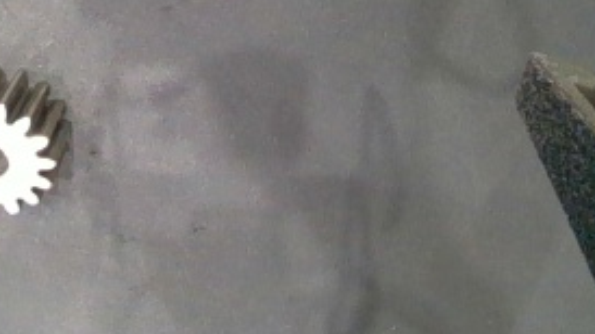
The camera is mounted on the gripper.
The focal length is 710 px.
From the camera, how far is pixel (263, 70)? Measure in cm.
26.9
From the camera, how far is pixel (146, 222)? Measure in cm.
30.4
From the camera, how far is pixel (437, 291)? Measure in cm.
33.7
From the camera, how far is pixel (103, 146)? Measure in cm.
28.2
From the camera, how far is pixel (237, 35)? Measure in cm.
26.0
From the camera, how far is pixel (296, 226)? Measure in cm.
31.1
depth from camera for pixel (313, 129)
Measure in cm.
28.5
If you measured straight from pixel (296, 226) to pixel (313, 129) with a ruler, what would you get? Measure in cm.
4.9
